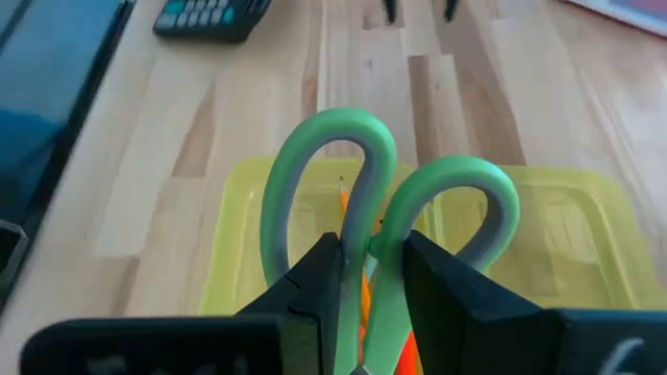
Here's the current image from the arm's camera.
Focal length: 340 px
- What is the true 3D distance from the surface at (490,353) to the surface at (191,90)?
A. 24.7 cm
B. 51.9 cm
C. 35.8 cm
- C. 35.8 cm
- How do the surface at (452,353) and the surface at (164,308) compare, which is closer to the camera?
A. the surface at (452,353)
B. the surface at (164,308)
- A. the surface at (452,353)
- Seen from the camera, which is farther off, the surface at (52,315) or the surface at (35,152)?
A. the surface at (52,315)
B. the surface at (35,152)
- B. the surface at (35,152)
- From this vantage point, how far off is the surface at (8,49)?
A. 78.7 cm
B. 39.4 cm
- B. 39.4 cm
